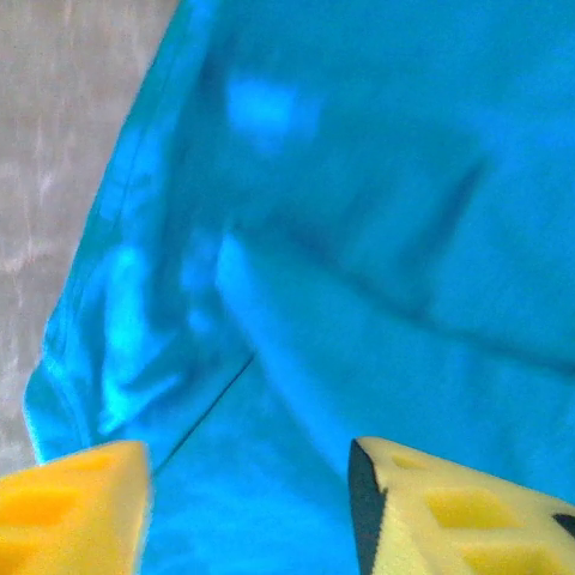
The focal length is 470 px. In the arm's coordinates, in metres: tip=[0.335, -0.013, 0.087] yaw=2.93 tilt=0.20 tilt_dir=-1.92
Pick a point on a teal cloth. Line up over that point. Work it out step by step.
Teal cloth: at (358, 222)
Spot straight below the gripper: (241, 339)
Gap right in the picture ≈ 0.039 m
Gap up in the picture ≈ 0.039 m
Picture right, in the arm's axes = (cos(yaw), sin(yaw)) = (cos(2.93), sin(2.93)) = (-0.978, 0.210)
Picture up, in the arm's axes = (-sin(yaw), cos(yaw)) = (-0.210, -0.978)
Move = gap right * picture right + gap up * picture up = 0.039 * (-0.978, 0.210) + 0.039 * (-0.210, -0.978) = (-0.046, -0.030) m
Goal = tip + move = (0.335, -0.013) + (-0.046, -0.030) = (0.289, -0.043) m
Length of the move = sqrt((-0.046)^2 + (-0.030)^2) = 0.055 m
Lined up to begin with (within 0.02 m)? 0.055 >= 0.02, so no
